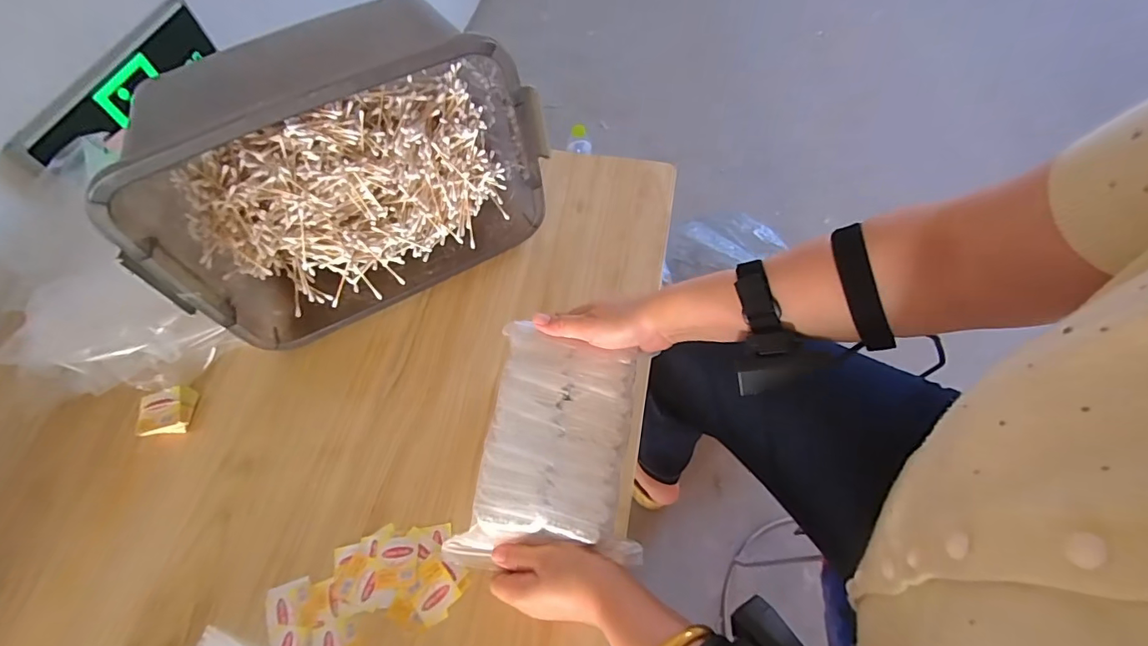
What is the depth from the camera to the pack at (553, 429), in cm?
44.5
